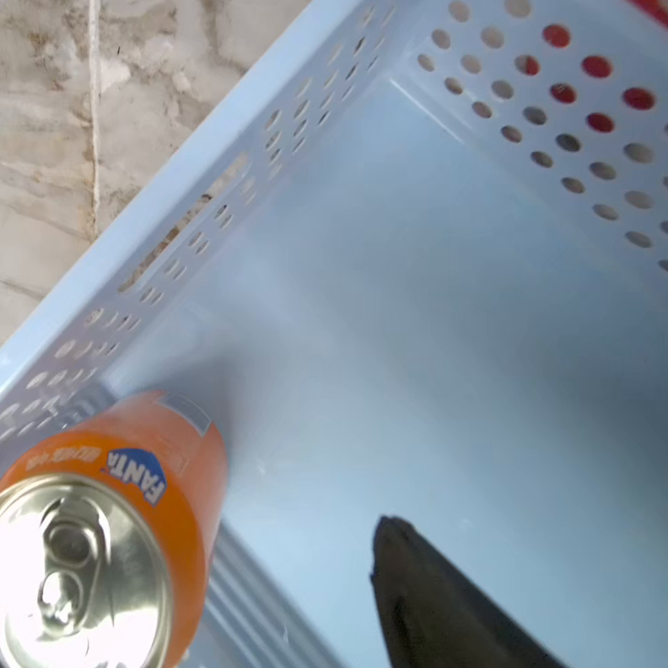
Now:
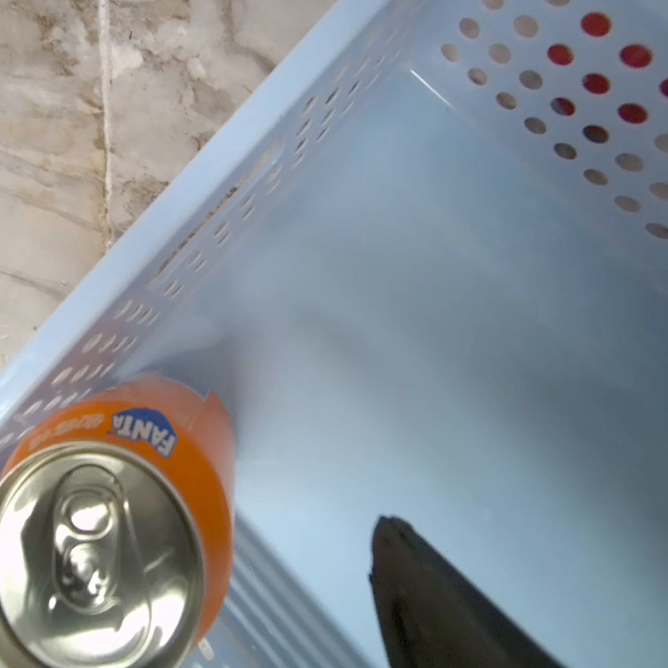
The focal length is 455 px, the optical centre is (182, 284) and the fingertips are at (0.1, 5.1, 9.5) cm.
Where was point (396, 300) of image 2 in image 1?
[380, 308]
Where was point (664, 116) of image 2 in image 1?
[629, 126]
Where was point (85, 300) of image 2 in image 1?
[57, 306]
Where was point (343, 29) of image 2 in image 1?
[307, 40]
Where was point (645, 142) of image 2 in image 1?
[615, 151]
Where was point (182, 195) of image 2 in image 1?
[151, 202]
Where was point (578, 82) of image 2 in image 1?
[547, 92]
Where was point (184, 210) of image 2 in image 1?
[153, 216]
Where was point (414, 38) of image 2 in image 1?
[390, 48]
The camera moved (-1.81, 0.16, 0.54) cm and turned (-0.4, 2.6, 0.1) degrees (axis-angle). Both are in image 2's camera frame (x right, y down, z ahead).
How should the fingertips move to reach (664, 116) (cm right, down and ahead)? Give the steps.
Same point in image 1: (629, 126)
Lens distortion: small
With the camera's turn undone = (629, 126) rotated by (0.4, -2.6, -0.1) degrees = (591, 128)
Shift in x = 591 − 664 = -73 px
Pixels from centre = 591 − 182 = 409 px
Depth = (focal length × move right − pixels from centre × move ahead) / shift = (455 × (-1.81) − 409 × 0.54) / (-73) = (-823.55 − 220.86) / (-73) = -1044.41 / (-73) = 14.3 cm
Right of the camera ≈ 15.2 cm
Down from the camera ≈ -4.9 cm
Offset = (right, down, depth) − fingertips = (15.2, -4.9, 14.3) − (0.1, 5.1, 9.5) = (15.1, -10.0, 4.8) cm
Between the fingers? no
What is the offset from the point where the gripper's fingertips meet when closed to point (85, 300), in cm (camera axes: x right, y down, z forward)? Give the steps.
Same point in image 1: (57, 306)
Lens distortion: small
With the camera's turn undone = (57, 306) rotated by (0.4, -2.6, -0.1) degrees = (35, 303)
Shift in x = 35 − 85 = -50 px
Pixels from centre = 35 − 182 = -147 px
Depth = (focal length × move right − pixels from centre × move ahead) / shift = (455 × (-1.81) − (-147) × 0.54) / (-50) = (-823.55 − (-79.38)) / (-50) = -744.17 / (-50) = 14.9 cm
Right of the camera = (x − centre x) × depth / focal length = (85 − 182) × 14.9 / 455 = -3.2 cm
Down from the camera = (y − centre y) × depth / focal length = (300 − 284) × 14.9 / 455 = 0.5 cm
Offset = (right, down, depth) − fingertips = (-3.2, 0.5, 14.9) − (0.1, 5.1, 9.5) = (-3.3, -4.6, 5.4) cm
Between the fingers? no
